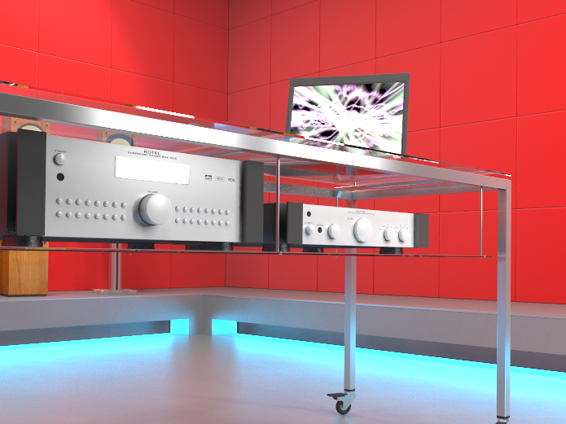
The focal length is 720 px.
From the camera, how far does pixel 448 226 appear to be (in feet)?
13.6

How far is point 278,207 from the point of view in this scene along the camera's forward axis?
51.2 inches

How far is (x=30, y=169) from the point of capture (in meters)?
1.00

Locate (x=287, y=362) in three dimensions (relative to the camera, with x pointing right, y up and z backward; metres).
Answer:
(0.02, -0.68, -3.25)

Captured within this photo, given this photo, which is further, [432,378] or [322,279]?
[322,279]

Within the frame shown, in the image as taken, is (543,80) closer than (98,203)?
No

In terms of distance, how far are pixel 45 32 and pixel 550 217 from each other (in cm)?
328

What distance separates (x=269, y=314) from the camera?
4.04 metres

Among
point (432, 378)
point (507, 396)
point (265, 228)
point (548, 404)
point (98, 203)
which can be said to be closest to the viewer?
point (98, 203)

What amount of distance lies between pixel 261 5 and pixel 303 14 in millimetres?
474

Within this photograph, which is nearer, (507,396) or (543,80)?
(507,396)

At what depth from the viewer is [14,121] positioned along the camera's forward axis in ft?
3.96

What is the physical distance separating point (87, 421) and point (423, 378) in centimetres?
132

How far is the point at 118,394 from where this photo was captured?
2.49 metres

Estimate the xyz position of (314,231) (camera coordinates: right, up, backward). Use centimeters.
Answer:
(6, -4, -137)

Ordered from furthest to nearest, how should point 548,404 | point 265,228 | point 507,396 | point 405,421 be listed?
point 548,404 → point 405,421 → point 507,396 → point 265,228

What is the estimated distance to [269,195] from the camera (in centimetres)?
530

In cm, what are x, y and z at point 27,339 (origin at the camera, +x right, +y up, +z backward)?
(-137, -69, -396)

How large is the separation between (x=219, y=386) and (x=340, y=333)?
137cm

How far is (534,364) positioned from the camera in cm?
305

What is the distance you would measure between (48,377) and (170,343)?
3.79ft

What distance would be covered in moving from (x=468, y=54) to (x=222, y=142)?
127 inches

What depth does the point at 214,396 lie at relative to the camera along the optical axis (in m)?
2.44
